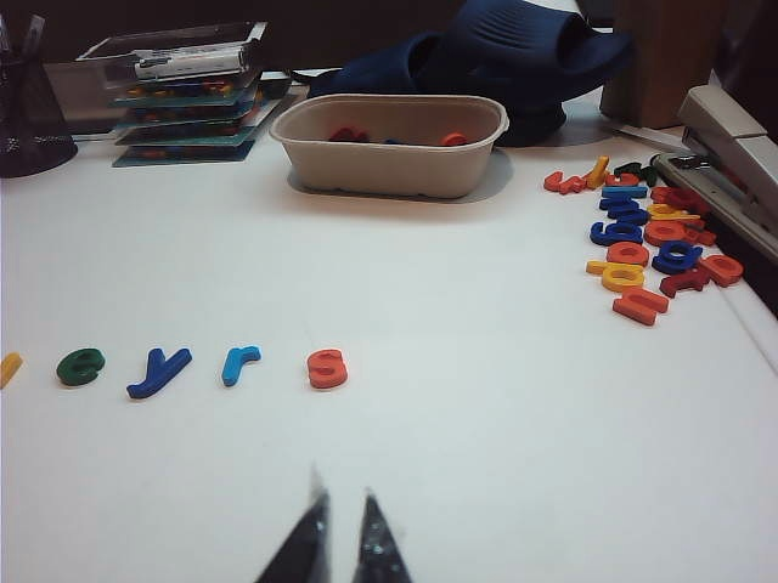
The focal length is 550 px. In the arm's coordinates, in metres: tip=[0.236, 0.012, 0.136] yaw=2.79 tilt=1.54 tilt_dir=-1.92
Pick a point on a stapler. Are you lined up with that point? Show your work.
Stapler: pixel (731, 164)
Where the gripper would land if it went straight down: below the image
Error right in the image ~ 0.223 m
Error up in the image ~ 0.304 m
Image right, in the arm's axes = (cos(yaw), sin(yaw)) = (cos(2.79), sin(2.79)) = (-0.939, 0.344)
Image up, in the arm's axes = (-sin(yaw), cos(yaw)) = (-0.344, -0.939)
Move = error right * image right + error up * image up = 0.223 * (-0.939, 0.344) + 0.304 * (-0.344, -0.939) = (-0.314, -0.209) m
New position = tip + move = (0.236, 0.012) + (-0.314, -0.209) = (-0.078, -0.197) m
Length of the move = sqrt((-0.314)**2 + (-0.209)**2) = 0.377 m
Lined up (within 0.02 m)? 0.377 >= 0.02, so no
